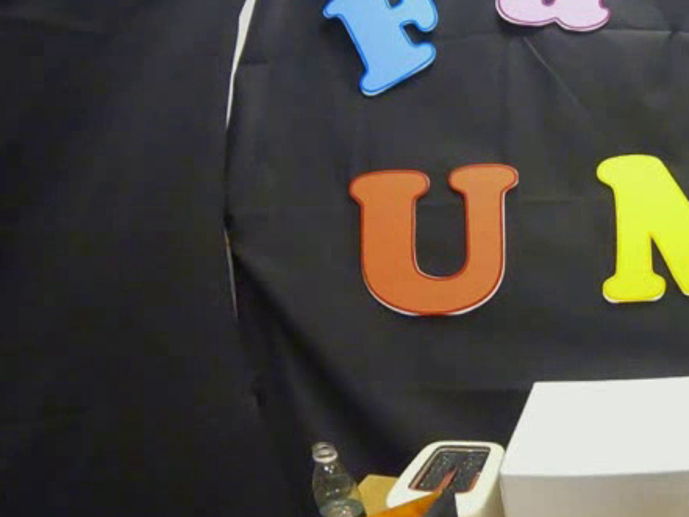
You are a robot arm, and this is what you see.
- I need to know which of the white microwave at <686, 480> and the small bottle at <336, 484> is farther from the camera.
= small bottle
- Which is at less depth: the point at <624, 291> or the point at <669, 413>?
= point at <669, 413>
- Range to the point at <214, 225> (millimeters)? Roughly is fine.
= 930
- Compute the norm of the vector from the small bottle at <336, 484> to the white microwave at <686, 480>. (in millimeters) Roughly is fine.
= 396
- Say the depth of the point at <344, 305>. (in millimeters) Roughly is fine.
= 906
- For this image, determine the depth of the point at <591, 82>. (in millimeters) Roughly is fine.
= 766
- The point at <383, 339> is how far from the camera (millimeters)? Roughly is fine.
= 885
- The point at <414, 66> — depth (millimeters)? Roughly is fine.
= 889
